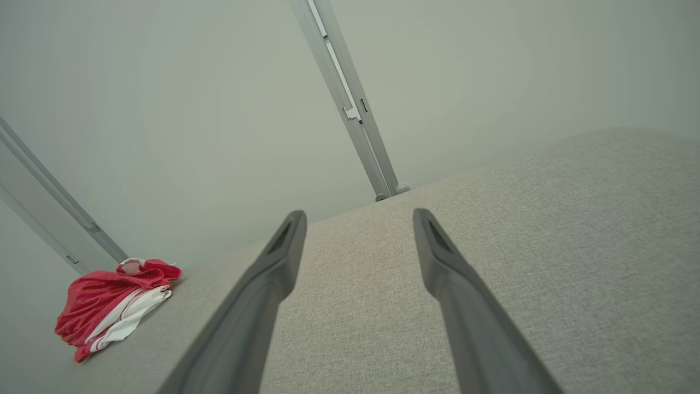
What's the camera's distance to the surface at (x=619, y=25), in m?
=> 0.534
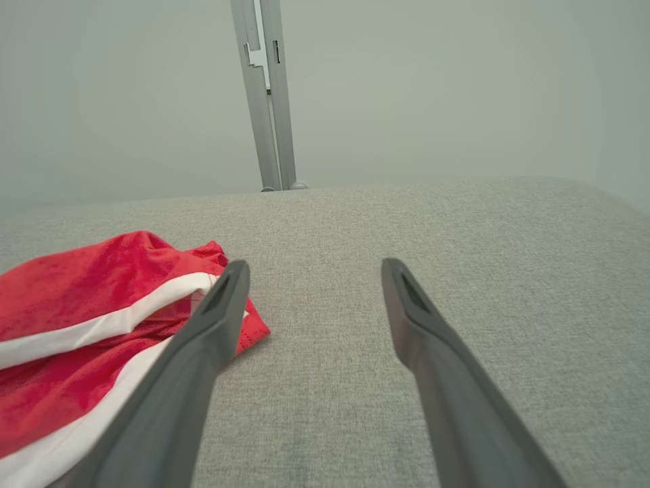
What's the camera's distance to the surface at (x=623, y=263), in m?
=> 0.262
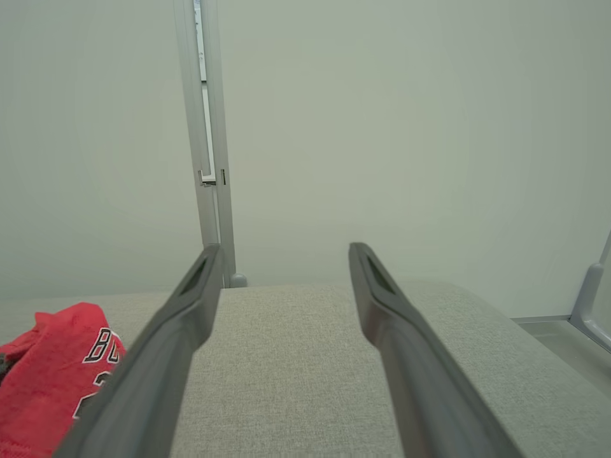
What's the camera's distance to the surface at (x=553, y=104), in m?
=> 0.709
